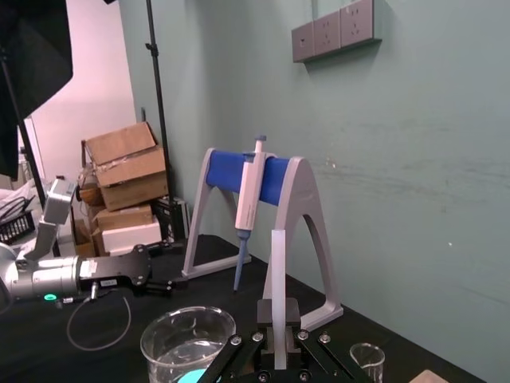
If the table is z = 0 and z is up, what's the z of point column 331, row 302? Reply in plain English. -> It's 25 millimeters up.
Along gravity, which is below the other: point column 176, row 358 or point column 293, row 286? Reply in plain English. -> Point column 293, row 286 is lower.
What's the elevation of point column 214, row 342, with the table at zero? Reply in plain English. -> Its height is 81 millimeters.
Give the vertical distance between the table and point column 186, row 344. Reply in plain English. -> It's 80 millimeters up.
